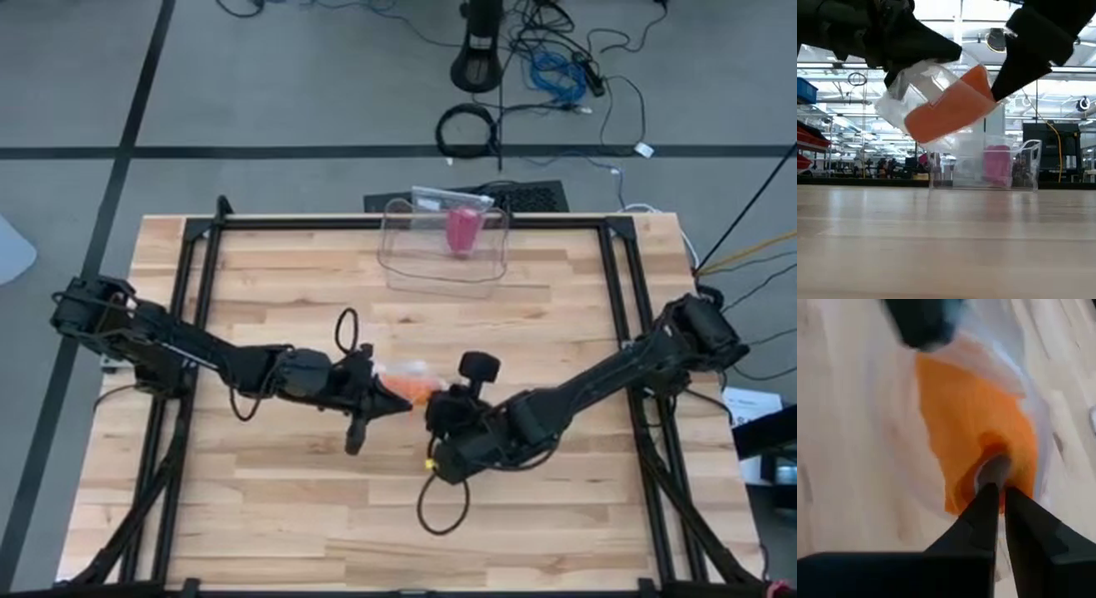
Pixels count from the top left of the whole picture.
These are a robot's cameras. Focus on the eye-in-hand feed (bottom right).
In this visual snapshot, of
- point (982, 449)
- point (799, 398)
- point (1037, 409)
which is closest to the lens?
point (982, 449)

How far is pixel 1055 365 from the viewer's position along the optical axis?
350mm

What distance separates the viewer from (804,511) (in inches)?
7.43

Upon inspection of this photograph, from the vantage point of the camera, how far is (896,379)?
25.1 centimetres

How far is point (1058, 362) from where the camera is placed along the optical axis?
0.356 metres

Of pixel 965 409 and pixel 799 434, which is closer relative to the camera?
pixel 965 409

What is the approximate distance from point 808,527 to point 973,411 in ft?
0.458

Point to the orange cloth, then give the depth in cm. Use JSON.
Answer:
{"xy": [975, 441], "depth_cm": 11.8}

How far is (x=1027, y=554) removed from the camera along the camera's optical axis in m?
0.071

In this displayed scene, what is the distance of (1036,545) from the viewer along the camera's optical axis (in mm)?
65

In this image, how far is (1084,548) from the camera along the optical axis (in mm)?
57

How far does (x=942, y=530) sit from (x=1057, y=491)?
0.136 metres

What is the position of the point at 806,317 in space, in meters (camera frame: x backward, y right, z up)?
(-0.239, -0.117, 0.110)

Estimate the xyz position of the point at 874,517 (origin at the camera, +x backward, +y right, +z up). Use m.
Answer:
(-0.203, -0.052, -0.050)

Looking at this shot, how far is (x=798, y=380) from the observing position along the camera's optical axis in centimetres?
21.9

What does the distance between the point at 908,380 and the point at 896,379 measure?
11 millimetres

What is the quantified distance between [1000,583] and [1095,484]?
0.171 metres

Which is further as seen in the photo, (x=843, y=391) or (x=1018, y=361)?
(x=1018, y=361)
